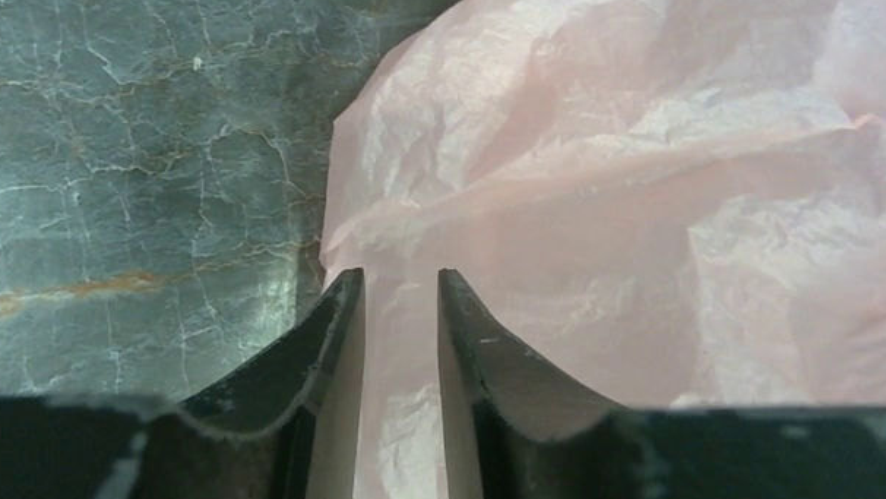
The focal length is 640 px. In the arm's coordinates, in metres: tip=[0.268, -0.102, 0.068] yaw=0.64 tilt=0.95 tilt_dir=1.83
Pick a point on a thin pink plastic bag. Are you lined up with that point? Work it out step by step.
Thin pink plastic bag: at (689, 135)
Going straight down, the gripper lands at: (337, 268)
Offset right in the image ≈ 0.077 m
Offset up in the image ≈ 0.037 m
Image right, in the arm's axes = (cos(yaw), sin(yaw)) = (cos(0.64), sin(0.64)) = (0.802, 0.597)
Image up, in the arm's axes = (-sin(yaw), cos(yaw)) = (-0.597, 0.802)
Move = offset right × image right + offset up × image up = 0.077 × (0.802, 0.597) + 0.037 × (-0.597, 0.802) = (0.040, 0.076) m
Target = tip + move = (0.268, -0.102) + (0.040, 0.076) = (0.308, -0.026) m
Length of the move = √(0.040² + 0.076²) = 0.086 m
Lined up (within 0.02 m)? 0.086 ≥ 0.02, so no
